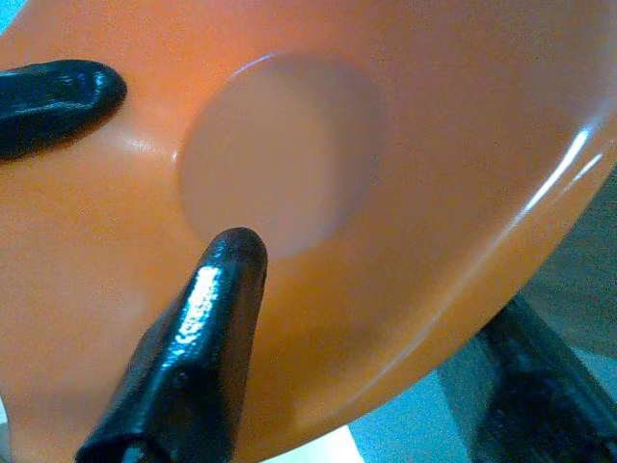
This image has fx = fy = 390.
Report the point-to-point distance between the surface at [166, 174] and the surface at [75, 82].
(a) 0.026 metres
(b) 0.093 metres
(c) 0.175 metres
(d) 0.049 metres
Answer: (d)
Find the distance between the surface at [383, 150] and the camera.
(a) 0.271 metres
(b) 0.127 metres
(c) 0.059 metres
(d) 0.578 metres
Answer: (b)
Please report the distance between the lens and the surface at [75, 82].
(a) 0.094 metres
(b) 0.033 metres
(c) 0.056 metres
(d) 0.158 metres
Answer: (d)
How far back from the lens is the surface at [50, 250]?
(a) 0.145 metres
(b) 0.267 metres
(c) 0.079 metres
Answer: (a)
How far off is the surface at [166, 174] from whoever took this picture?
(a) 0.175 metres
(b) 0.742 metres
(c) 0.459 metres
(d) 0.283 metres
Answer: (a)
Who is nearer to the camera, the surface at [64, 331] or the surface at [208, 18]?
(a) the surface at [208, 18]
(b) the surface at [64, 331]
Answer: (b)
